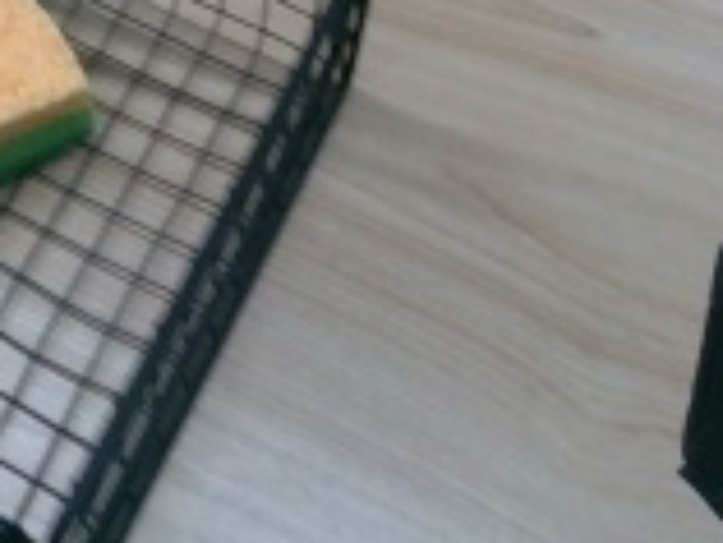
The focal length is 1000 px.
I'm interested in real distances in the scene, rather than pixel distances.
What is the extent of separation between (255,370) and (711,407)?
14.3 centimetres

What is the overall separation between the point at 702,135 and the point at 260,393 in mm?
134

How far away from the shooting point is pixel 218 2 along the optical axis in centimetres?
26.7

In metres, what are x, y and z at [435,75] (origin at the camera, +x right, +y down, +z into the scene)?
(0.018, -0.052, 0.269)

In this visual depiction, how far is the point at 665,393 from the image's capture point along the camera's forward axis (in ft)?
0.793

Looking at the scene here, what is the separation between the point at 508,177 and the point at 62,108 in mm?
112

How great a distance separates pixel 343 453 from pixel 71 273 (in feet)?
0.244

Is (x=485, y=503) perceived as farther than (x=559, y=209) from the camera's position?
No

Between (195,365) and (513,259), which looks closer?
(195,365)

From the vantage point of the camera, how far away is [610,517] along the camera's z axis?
0.227 m

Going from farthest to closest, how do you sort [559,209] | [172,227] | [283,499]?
[559,209] → [172,227] → [283,499]

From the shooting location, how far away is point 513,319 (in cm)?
24.3

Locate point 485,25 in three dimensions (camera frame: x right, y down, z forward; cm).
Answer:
(3.2, -6.7, 27.8)

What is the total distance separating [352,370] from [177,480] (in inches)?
1.84

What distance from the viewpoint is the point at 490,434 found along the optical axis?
9.08 inches

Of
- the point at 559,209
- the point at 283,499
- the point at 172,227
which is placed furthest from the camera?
the point at 559,209

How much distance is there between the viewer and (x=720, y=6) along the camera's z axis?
0.293m

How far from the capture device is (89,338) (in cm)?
22.3

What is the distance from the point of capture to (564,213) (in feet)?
0.844

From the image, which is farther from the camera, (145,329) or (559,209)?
(559,209)

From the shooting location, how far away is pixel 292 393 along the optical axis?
227mm

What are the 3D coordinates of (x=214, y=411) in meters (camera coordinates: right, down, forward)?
(-0.033, 0.031, 0.222)

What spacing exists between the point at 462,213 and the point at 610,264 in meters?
0.036
